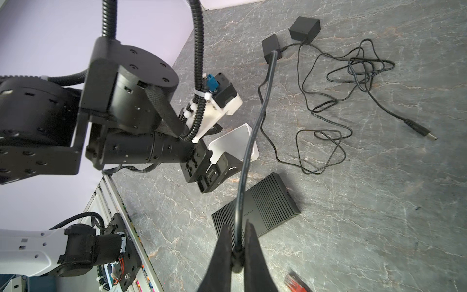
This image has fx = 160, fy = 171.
Is the width of the small black adapter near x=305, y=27 smaller than 2.8 centimetres? Return a boolean.

false

Would moving the small black adapter left or right bring it to the horizontal centre of the image?

left

The black ribbed box near x=270, y=207 won't move. To reach it, does the small black adapter go up or down in the image?

down

